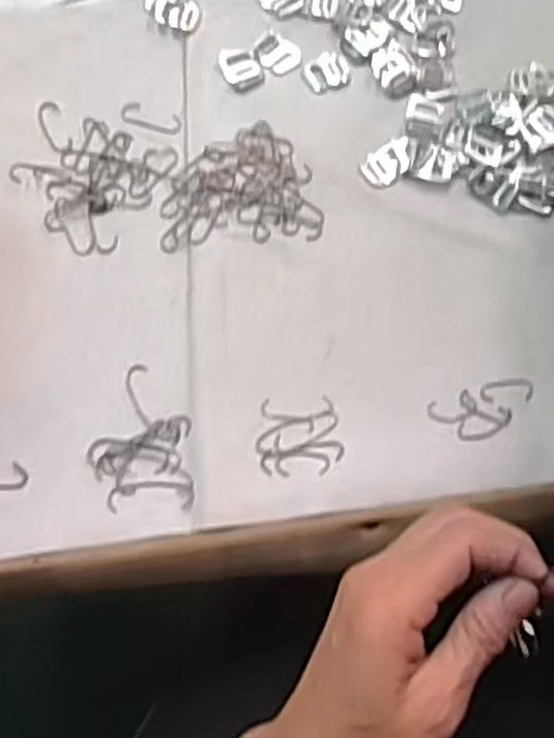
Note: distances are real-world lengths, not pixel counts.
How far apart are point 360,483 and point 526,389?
4.67 inches

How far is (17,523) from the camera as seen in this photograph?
0.52 m

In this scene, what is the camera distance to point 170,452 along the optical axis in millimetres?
523

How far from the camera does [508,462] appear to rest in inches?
19.90

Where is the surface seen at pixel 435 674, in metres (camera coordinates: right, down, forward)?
(0.059, 0.107, 0.318)

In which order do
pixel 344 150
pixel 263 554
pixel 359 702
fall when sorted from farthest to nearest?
1. pixel 344 150
2. pixel 263 554
3. pixel 359 702

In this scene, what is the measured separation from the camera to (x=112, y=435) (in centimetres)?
52.9

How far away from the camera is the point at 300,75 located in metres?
0.59

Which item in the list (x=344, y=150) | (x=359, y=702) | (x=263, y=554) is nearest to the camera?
(x=359, y=702)

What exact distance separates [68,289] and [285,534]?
0.21 meters

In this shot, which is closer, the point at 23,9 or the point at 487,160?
the point at 487,160

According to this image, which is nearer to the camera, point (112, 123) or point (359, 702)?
point (359, 702)

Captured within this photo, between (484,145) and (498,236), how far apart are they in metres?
0.07

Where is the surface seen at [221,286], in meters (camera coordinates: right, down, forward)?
(-0.036, -0.056, 0.549)

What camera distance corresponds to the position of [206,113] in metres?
0.58

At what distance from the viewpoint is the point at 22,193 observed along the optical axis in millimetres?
576

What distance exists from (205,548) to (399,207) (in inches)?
9.69

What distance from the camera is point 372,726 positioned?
1.034 ft

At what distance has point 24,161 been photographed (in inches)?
22.94

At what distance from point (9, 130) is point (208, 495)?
11.57 inches

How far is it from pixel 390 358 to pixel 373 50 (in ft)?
0.79

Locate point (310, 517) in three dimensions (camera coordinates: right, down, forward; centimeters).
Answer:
(2.1, 8.2, 50.8)
